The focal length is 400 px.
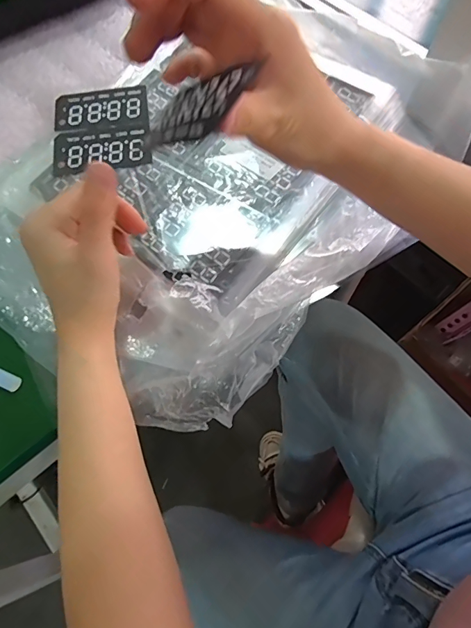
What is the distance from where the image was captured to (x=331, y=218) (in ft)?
1.174

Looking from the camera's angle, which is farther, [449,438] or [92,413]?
[449,438]

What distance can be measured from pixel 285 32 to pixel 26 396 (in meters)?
0.294

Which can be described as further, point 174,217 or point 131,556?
point 174,217

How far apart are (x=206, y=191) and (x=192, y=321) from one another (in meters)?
0.128

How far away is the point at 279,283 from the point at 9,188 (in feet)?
0.878

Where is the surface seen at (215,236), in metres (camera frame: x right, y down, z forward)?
(-0.018, -0.066, 0.345)

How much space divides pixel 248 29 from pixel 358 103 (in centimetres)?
24.2

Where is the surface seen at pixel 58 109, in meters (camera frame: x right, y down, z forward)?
(-0.176, -0.204, 0.400)

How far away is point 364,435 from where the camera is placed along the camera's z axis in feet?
1.621

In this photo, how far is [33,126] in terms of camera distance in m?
0.397

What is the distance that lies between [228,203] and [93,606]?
305 millimetres

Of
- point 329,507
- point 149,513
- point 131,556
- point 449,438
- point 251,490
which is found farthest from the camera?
point 251,490

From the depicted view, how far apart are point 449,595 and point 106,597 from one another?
0.269 meters

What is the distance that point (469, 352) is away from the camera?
0.955 m

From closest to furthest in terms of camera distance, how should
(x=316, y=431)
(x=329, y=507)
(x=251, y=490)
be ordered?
(x=316, y=431) < (x=329, y=507) < (x=251, y=490)

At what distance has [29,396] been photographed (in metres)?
0.304

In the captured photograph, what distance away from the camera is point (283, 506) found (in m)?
0.736

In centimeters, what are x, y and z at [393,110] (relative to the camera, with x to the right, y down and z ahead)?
(15.6, -20.1, 39.7)

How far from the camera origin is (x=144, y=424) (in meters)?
0.304

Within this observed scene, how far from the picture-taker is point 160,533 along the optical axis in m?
0.273

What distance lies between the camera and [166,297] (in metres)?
0.310

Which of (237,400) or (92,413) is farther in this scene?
(237,400)
